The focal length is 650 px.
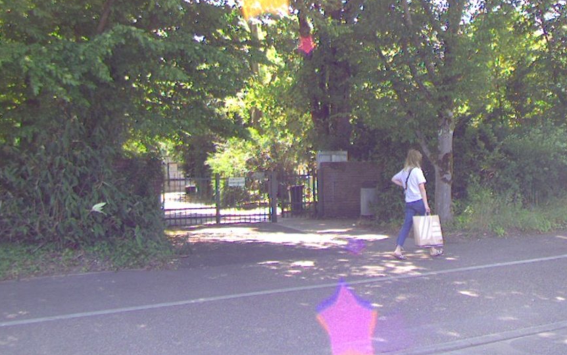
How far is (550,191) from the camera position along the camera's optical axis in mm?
13760

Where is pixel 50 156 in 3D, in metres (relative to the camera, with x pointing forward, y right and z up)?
(9.27, -3.22, 0.29)

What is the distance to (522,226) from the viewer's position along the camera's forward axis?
469 inches

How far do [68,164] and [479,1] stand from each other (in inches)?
286

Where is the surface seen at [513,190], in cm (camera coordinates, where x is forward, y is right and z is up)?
(1259, 457, -25)

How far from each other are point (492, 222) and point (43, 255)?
7.76 metres

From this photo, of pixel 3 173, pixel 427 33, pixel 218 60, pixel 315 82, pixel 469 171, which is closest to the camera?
pixel 218 60

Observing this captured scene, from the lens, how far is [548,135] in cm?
1310

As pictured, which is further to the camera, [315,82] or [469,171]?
[315,82]

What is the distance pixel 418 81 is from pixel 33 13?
7158 millimetres

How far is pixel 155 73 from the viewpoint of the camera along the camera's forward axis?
8709mm

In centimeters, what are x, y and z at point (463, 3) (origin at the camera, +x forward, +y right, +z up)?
(1332, 382, 353)

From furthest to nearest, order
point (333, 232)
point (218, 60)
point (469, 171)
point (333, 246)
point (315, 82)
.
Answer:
1. point (315, 82)
2. point (469, 171)
3. point (333, 232)
4. point (333, 246)
5. point (218, 60)

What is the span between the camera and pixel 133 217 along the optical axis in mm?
10467

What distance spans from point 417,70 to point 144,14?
5.95m

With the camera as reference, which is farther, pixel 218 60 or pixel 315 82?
pixel 315 82

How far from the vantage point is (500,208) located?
41.0 feet

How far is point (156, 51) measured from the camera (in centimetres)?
838

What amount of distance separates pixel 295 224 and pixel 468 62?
5.74 metres

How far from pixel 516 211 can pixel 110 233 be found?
25.3ft

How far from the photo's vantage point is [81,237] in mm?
9433

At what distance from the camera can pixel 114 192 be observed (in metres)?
11.1

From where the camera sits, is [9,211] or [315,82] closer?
[9,211]
